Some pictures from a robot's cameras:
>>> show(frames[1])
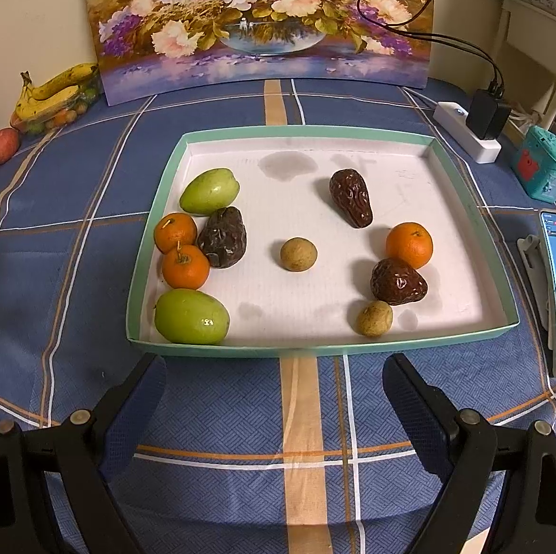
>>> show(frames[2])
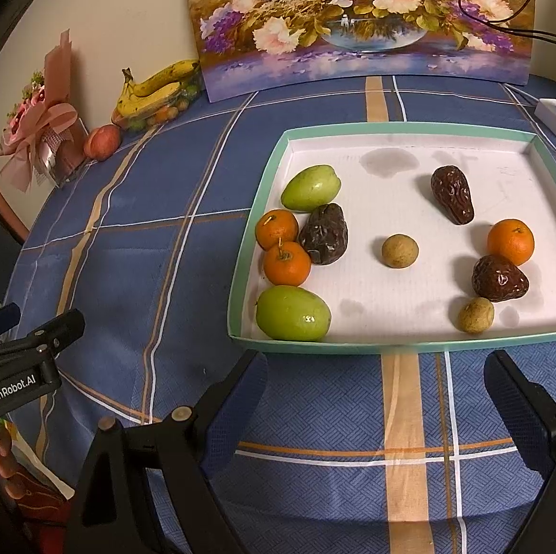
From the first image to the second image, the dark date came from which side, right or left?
left
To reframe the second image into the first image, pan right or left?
right
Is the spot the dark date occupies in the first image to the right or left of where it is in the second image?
left
